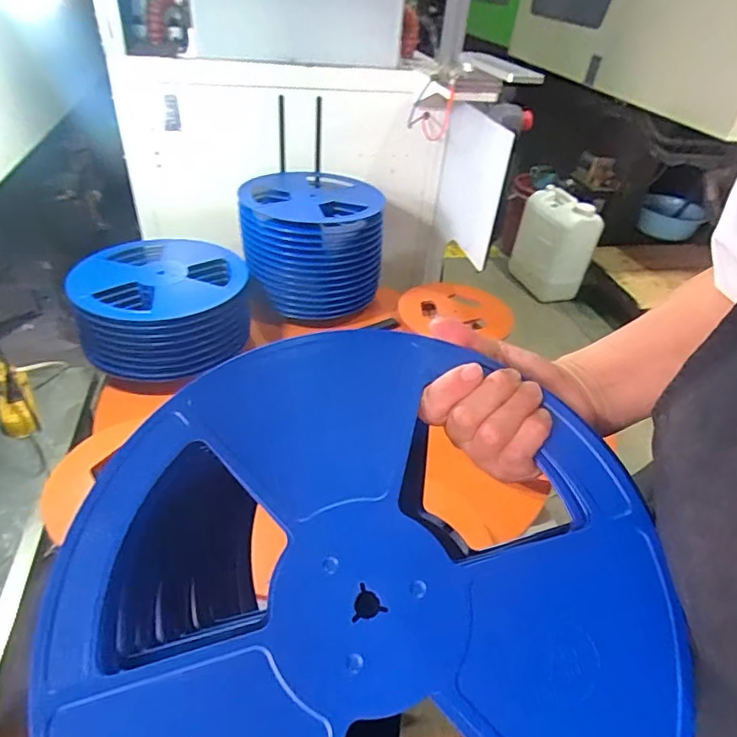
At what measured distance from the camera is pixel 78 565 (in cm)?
27.1

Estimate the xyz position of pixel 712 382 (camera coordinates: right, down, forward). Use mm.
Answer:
(149, 6, 225)

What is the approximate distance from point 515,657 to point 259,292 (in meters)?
0.879

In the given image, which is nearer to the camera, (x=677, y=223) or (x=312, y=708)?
(x=312, y=708)

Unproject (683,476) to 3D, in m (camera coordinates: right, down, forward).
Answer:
(0.144, 0.049, 0.238)

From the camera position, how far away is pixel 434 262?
1578 millimetres

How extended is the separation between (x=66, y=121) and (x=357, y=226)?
2.663 ft

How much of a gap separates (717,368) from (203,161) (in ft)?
4.089

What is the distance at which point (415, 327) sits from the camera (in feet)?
4.169

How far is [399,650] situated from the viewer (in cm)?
26.1

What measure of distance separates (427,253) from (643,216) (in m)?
1.501

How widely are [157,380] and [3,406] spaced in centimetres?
27.1

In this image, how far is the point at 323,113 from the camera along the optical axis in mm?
1188

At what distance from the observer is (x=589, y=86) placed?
2318mm

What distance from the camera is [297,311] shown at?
1.111 m

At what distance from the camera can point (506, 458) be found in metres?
0.303

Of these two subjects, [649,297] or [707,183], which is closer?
[649,297]

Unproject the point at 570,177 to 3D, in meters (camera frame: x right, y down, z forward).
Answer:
(0.960, -0.908, 2.476)

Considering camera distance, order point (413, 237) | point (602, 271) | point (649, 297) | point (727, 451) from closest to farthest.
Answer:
point (727, 451), point (413, 237), point (649, 297), point (602, 271)

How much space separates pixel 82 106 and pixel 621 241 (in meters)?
2.216

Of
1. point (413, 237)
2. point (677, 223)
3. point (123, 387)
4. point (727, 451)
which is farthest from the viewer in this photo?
point (677, 223)

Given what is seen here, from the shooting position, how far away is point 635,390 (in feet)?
1.116
